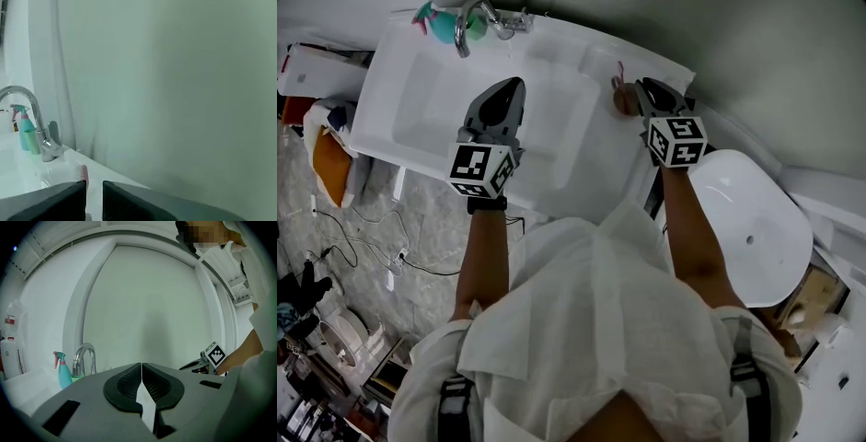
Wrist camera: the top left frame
<question>If you stretched a string from the spot at (x=187, y=53) straight to the spot at (x=138, y=103), how long would it be? Use centimetres.</question>
<answer>17.8</answer>
<question>Depth estimate for the spot at (x=187, y=53), please. Use centimetres.</question>
<answer>29.3</answer>
<question>Where along the depth axis is the spot at (x=191, y=193), counting from the camera? Use centimetres.</question>
<answer>33.2</answer>
<question>depth of the spot at (x=138, y=103)
Use centimetres.</question>
<answer>39.3</answer>
